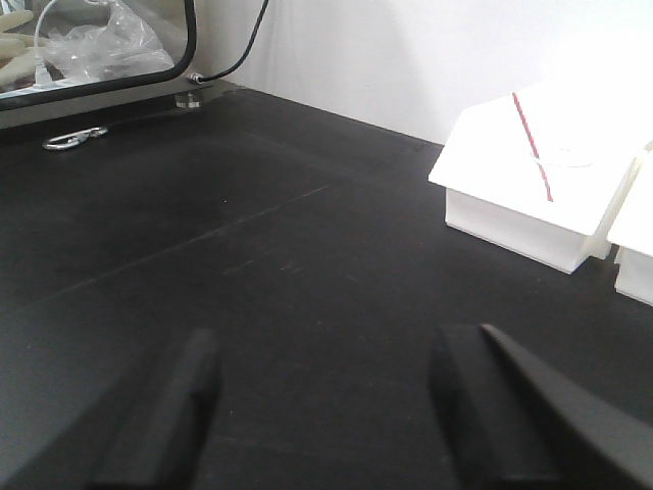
### What depth would a depth sensor at the camera report for the surface at (227,59)?
101.2 centimeters.

### Distance of the surface at (287,223) from the lens?
51.9 centimeters.

### Camera-to-surface at (16,332) range?
36.5 centimeters.

### What distance separates the surface at (395,127) from the camera?
78.5 centimeters.

### Could you estimate how far the surface at (48,373) is from the camera?
33.0 centimeters.

### At what distance from the camera does the surface at (486,398) appear?
12.3 centimeters.

### How far is the surface at (618,63) from where the picture was taken?
53.9 centimeters.

